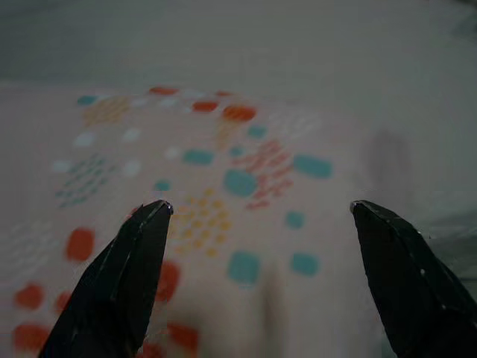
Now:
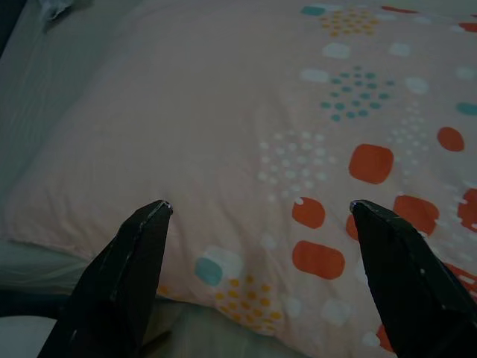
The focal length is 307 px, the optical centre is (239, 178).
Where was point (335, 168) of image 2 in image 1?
[53, 252]
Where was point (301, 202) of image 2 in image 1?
[25, 286]
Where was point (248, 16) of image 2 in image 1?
[35, 110]
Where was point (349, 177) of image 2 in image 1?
[62, 259]
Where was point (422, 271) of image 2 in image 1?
on the gripper
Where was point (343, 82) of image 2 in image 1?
[79, 170]
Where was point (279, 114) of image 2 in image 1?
[24, 206]
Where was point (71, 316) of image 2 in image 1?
on the gripper
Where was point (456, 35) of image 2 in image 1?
[182, 115]
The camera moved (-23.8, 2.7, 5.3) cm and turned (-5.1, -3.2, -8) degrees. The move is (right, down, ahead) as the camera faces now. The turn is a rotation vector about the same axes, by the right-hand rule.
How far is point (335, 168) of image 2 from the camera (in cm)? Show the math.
In image 1: (53, 252)
Lens distortion: small
Corrected for the turn = (53, 252) rotated by (5.1, 3.2, 8) degrees = (72, 198)
Disparity in x = 72 - 335 = -263 px
Pixels from centre = 72 - 239 = -167 px
Depth = (focal length × move right - pixels from centre × move ahead) / disparity = (307 × (-23.8) - (-167) × 5.3) / (-263) = (-7306.6 - (-885.1)) / (-263) = -6421.5 / (-263) = 24.4 cm
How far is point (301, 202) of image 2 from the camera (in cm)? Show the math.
In image 1: (25, 286)
Lens distortion: small
Corrected for the turn = (25, 286) rotated by (5.1, 3.2, 8) degrees = (44, 225)
Disparity in x = 44 - 301 = -257 px
Pixels from centre = 44 - 239 = -195 px
Depth = (focal length × move right - pixels from centre × move ahead) / disparity = (307 × (-23.8) - (-195) × 5.3) / (-257) = (-7306.6 - (-1033.5)) / (-257) = -6273.1 / (-257) = 24.4 cm
